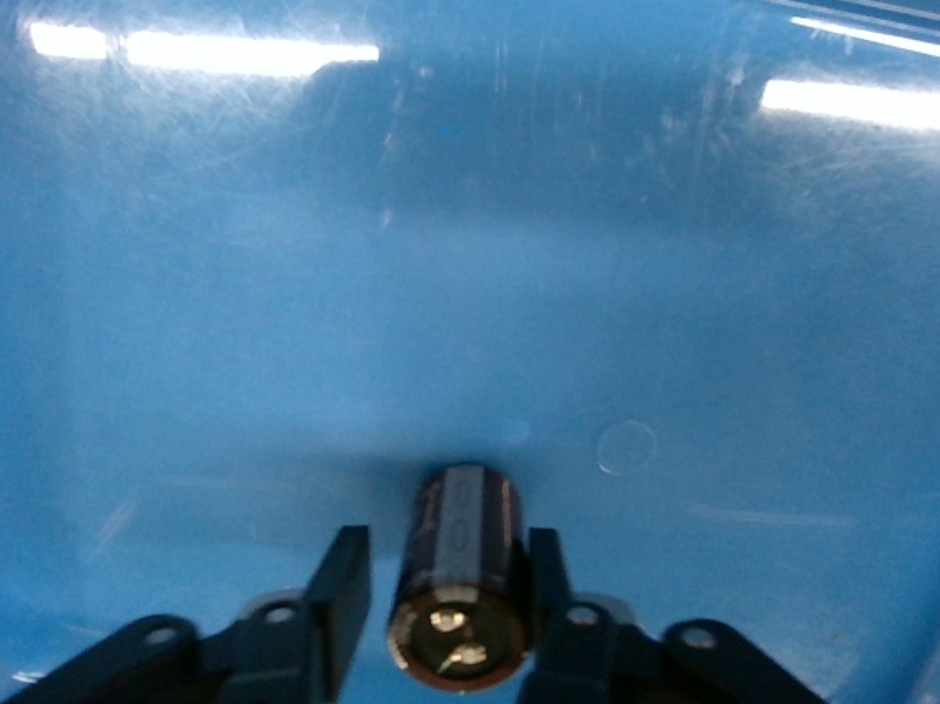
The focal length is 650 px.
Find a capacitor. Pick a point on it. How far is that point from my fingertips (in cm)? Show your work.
Where the fingertips would meet: pixel (445, 587), depth ≈ 16.4 cm
Capacitor: pixel (460, 609), depth ≈ 12.7 cm
Ahead = object depth − fingertip depth = 12.7 − 16.4 = -3.7 cm
Right of the fingertips ≈ 0.5 cm
Down from the fingertips ≈ -0.9 cm
Straight-line distance = √(ahead² + right² + down²) = √((-3.7)² + 0.5² + (-0.9)²) = 3.8 cm
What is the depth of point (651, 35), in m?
0.137
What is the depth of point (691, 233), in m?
0.151
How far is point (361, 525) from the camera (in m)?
0.167
